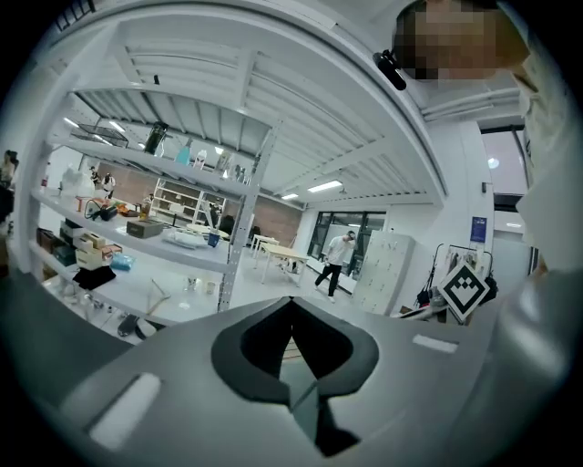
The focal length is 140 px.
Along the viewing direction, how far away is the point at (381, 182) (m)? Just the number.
2.73
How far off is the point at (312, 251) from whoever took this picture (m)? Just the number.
5.50
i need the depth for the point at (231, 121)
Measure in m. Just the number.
0.71
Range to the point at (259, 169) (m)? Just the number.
0.67
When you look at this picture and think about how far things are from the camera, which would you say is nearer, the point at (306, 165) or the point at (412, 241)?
point at (412, 241)
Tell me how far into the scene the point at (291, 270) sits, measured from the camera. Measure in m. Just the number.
4.31
